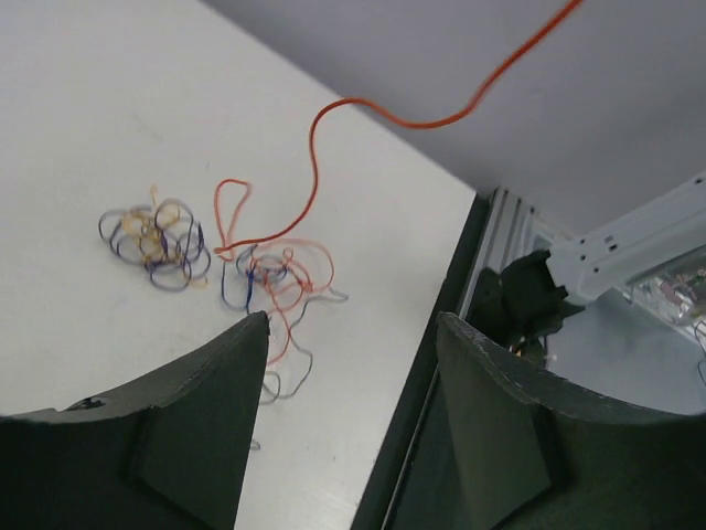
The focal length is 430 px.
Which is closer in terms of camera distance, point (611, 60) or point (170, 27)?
point (611, 60)

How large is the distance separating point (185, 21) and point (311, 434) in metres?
0.638

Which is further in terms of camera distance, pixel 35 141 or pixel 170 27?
pixel 170 27

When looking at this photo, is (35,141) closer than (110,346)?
No

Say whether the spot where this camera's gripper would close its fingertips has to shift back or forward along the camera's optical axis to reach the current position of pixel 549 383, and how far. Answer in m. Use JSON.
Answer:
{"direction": "back", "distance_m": 0.065}

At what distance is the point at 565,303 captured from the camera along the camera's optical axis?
45.9 centimetres

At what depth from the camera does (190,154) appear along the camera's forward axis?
0.545 m

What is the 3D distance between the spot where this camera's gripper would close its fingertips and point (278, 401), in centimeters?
31.8

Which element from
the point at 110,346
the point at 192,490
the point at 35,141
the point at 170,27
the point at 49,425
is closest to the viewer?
the point at 49,425

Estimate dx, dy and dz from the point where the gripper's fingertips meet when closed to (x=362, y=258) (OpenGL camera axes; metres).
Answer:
(0.010, 0.034, -0.424)

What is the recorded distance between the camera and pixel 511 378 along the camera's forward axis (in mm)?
87

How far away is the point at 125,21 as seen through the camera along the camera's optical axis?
0.614 m

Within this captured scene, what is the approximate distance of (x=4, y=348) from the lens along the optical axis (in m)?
0.363

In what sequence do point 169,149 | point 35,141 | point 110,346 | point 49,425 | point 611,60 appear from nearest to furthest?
1. point 49,425
2. point 110,346
3. point 35,141
4. point 169,149
5. point 611,60

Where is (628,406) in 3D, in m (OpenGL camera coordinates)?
(0.045, -0.022, -0.071)

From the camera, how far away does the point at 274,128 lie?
62.8cm

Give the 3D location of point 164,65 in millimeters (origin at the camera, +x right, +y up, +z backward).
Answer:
(-268, 289, -602)

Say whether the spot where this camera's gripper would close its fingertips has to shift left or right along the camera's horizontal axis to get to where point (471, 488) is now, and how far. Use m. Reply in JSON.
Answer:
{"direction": "right", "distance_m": 0.031}

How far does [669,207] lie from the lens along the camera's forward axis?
39.6 centimetres

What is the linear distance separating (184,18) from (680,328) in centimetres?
100.9

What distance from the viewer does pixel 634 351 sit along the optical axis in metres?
0.705

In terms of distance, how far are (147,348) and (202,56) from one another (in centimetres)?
45.8

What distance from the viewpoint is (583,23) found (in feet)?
1.892

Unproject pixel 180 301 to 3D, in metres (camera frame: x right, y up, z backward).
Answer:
(-0.181, -0.031, -0.445)

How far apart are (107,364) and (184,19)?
1.821 feet

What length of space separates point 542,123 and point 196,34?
1.834ft

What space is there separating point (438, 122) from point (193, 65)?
1.319 ft
